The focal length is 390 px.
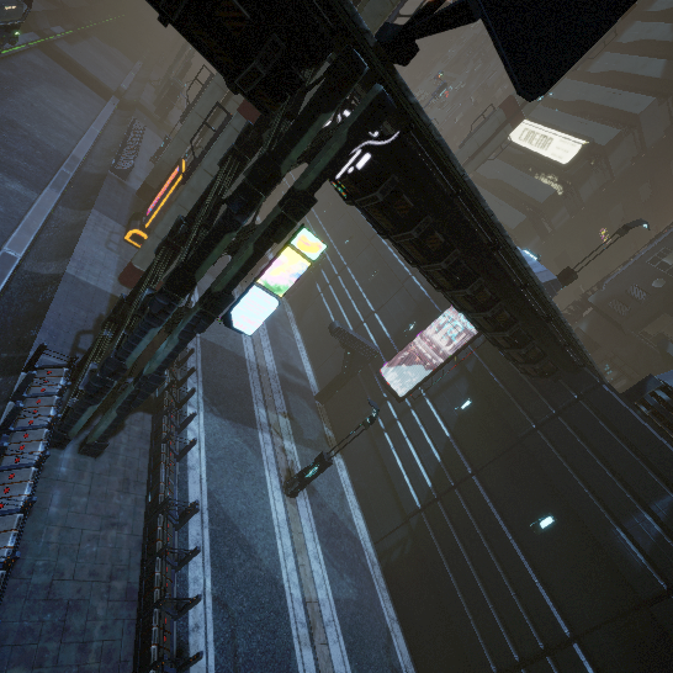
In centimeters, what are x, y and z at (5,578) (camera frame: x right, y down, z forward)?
(-632, 465, 743)

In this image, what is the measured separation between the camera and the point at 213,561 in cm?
1173

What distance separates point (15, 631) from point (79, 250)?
1505 cm

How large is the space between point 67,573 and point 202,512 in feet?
13.7

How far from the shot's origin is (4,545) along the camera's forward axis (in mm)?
8019

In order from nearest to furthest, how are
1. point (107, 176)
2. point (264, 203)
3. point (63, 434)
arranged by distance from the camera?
1. point (63, 434)
2. point (107, 176)
3. point (264, 203)

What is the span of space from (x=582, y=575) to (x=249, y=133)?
16270mm

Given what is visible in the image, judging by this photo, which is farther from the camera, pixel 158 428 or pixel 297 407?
pixel 297 407

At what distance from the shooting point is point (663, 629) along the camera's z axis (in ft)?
33.8

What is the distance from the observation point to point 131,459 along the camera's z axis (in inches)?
485

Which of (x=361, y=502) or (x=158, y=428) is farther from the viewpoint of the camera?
(x=361, y=502)

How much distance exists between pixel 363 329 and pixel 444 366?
266 inches

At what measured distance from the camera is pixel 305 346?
28.9m

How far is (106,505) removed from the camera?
35.2ft

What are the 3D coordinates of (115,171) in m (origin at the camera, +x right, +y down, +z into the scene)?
(-14.24, -10.53, 26.45)

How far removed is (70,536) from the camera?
378 inches

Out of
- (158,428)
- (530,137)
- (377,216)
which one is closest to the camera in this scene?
(377,216)

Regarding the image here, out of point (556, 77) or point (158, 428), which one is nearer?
point (556, 77)

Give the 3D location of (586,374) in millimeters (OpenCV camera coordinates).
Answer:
(9467, 1454, 14674)

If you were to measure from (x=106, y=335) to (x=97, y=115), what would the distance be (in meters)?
30.4

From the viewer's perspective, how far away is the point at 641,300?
2446 cm

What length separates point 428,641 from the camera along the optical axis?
14.4 meters

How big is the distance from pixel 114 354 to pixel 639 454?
15985 millimetres
